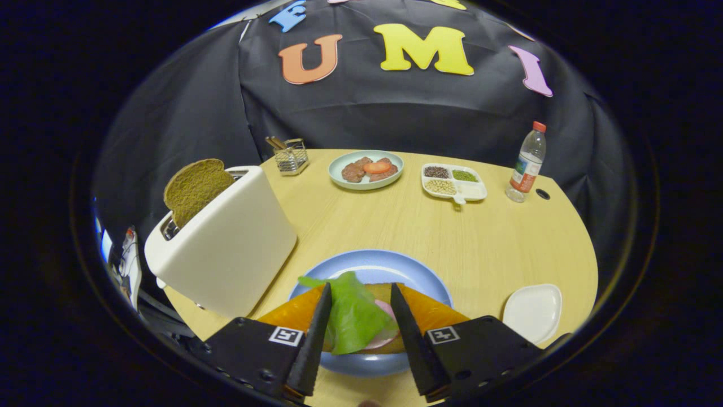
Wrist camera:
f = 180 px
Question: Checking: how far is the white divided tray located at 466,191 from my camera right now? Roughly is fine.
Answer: 37 centimeters

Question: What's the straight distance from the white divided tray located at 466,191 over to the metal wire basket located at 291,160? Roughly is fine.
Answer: 48 centimeters

